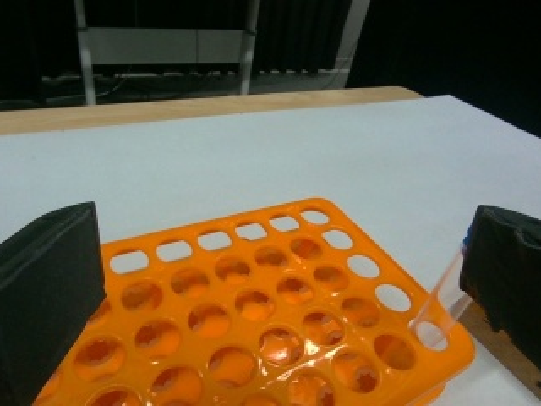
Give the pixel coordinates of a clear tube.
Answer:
(443, 296)

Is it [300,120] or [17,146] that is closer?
[17,146]

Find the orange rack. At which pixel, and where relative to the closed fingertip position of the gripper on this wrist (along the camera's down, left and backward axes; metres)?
[244,312], offset (0.043, 0.015, -0.055)

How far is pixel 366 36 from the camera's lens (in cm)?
148.9

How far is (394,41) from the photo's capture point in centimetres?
136.7

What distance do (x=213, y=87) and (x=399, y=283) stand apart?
212.0 centimetres

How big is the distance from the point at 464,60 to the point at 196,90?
139.0 cm

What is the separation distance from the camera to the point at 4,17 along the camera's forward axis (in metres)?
1.29

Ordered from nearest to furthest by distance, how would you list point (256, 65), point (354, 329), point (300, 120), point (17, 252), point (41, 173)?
1. point (17, 252)
2. point (354, 329)
3. point (41, 173)
4. point (300, 120)
5. point (256, 65)

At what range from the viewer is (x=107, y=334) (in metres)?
0.14

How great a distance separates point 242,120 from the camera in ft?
1.42

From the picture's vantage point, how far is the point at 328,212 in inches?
9.19

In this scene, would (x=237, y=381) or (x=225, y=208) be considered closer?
(x=237, y=381)

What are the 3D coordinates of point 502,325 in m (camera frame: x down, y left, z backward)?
(0.024, -0.046, -0.075)

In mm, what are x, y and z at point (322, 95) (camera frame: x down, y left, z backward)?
(-175, -83, -606)

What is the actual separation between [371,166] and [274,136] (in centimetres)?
10.9

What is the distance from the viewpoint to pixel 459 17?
3.707 feet

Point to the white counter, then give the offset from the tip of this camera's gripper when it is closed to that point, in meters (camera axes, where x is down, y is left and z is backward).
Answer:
(227, 170), offset (-0.038, 0.043, -0.229)

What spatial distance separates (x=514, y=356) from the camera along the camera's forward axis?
217 mm

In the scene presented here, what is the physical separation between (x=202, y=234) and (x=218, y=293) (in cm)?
4.1
